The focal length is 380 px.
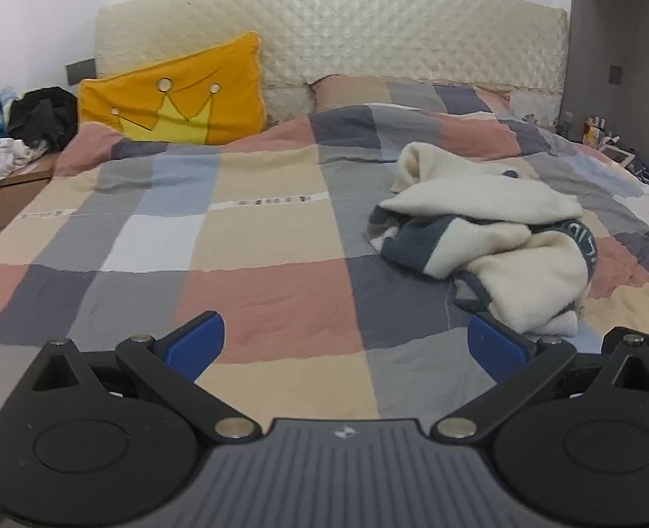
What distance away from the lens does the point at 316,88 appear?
113.0 cm

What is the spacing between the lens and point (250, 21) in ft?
3.351

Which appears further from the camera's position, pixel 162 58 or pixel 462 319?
pixel 162 58

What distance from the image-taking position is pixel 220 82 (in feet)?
3.310

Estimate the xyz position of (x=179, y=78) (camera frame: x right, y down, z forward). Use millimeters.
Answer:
(-451, -550, 992)

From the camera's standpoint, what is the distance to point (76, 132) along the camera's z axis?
1.079 m

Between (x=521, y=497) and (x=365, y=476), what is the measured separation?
0.024 m

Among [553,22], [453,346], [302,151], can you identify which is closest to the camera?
[453,346]

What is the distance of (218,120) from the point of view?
101.8cm

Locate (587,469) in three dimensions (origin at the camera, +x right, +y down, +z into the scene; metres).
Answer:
(0.040, 0.034, 0.042)

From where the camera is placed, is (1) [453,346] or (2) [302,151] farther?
(2) [302,151]

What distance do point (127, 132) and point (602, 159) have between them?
1.496 m

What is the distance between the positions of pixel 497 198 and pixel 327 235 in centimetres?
26.9

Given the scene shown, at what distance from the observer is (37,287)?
48.9 centimetres

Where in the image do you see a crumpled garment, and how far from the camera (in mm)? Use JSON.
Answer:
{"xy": [489, 239], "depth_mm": 468}

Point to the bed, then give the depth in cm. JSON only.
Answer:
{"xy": [257, 274], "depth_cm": 52.3}

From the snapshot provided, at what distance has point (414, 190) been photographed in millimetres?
575

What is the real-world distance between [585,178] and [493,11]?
716 mm

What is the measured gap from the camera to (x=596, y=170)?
851 mm
